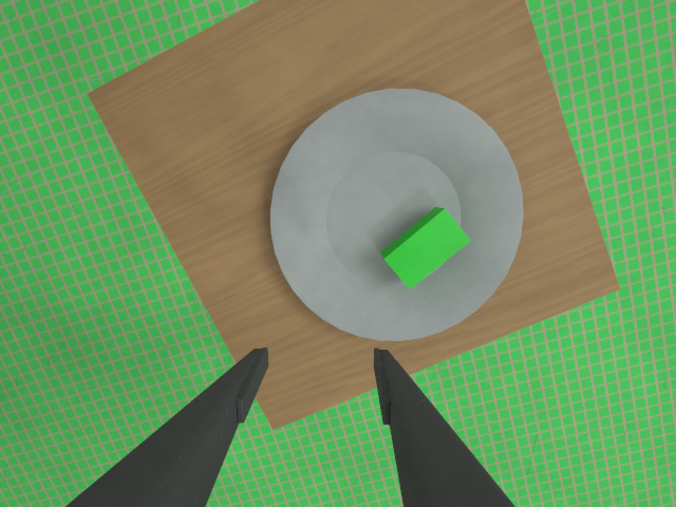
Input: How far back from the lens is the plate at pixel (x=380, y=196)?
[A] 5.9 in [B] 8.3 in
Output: B
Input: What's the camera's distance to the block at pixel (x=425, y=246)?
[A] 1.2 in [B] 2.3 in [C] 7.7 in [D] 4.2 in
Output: C
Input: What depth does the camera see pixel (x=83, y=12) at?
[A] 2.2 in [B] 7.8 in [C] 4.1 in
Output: B
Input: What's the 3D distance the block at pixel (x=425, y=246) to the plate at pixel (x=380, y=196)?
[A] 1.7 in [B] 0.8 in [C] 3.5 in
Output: A
